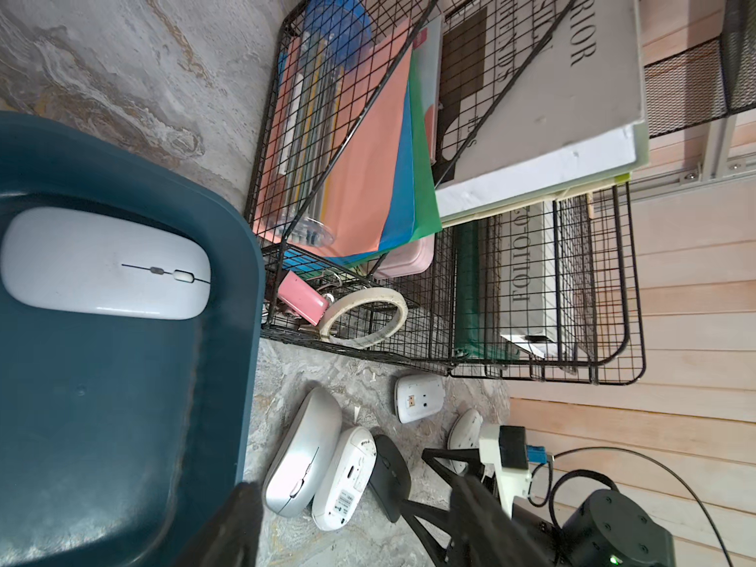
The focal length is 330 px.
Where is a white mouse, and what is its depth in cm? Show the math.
Location: (80, 262)
Endpoints: (99, 313), (111, 217)
Apparent size = √((111 - 99)² + (313 - 217)²) = 97 px
Actual size ≈ 5.5 cm
Distance from the camera = focal length × actual size / apparent size = 330 × 5.5 / 97 = 18.7 cm
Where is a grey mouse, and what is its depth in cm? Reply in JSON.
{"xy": [303, 457], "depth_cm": 30.0}
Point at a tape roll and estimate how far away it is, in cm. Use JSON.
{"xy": [372, 294], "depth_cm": 29.7}
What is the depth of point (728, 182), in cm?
64.0
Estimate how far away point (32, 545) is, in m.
0.185
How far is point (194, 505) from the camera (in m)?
0.227
